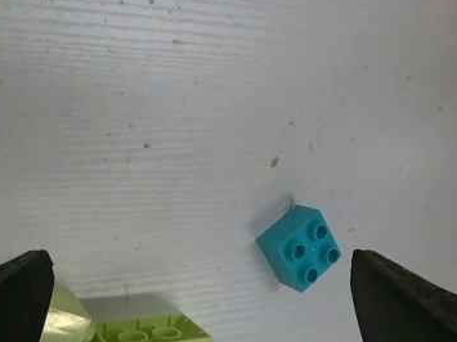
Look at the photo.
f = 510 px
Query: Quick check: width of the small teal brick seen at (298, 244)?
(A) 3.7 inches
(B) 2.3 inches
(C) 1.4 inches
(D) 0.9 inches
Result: C
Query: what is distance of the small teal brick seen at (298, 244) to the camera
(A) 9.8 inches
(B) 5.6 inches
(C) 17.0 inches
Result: A
